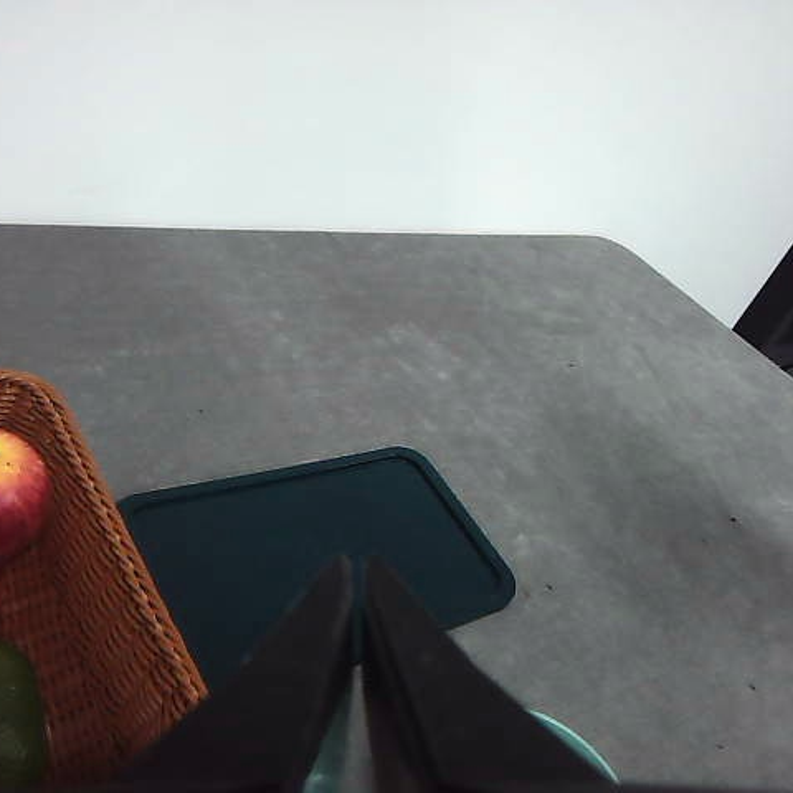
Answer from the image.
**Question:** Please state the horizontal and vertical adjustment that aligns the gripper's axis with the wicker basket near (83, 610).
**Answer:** Left 0.154 m; down 0.188 m

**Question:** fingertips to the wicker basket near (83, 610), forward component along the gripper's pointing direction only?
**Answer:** Roughly 0.247 m

